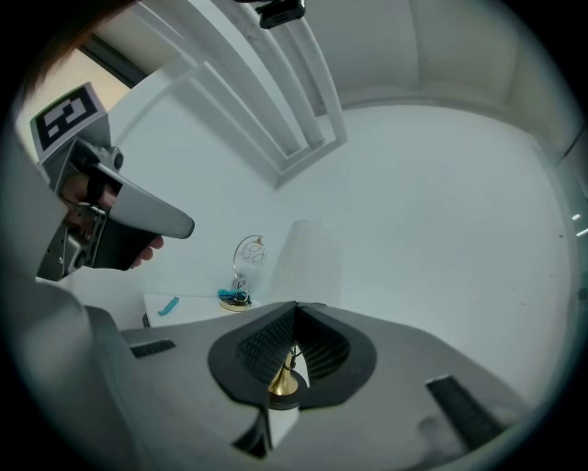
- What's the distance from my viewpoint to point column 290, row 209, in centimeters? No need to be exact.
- 91 cm
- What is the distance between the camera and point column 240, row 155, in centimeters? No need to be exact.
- 85 cm
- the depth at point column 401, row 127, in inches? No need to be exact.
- 29 in
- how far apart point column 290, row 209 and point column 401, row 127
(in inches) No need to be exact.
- 41 in
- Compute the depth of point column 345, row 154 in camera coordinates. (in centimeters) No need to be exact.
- 86 cm
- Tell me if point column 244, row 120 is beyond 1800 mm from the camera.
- no
